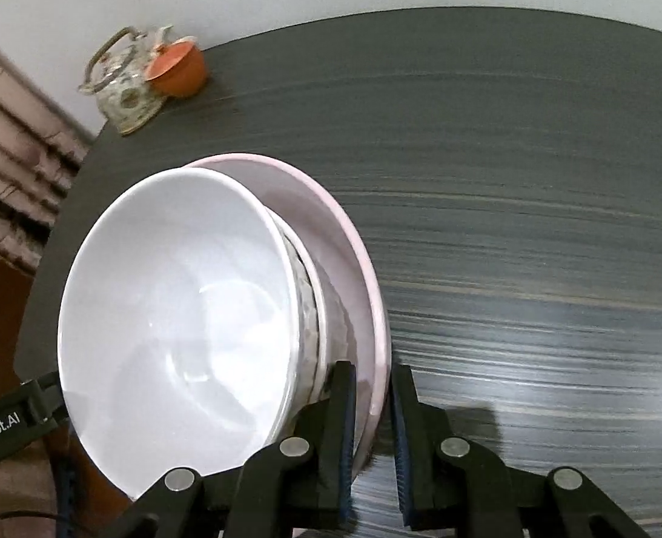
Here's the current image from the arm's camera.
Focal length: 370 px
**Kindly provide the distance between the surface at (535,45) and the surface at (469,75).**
92 millimetres.

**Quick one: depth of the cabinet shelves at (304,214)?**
I can't spot any cabinet shelves.

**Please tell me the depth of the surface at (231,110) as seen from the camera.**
398 millimetres.

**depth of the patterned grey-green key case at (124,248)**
I can't answer that: there isn't a patterned grey-green key case in the photo.

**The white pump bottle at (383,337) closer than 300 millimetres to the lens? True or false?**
There isn't a white pump bottle in this view.

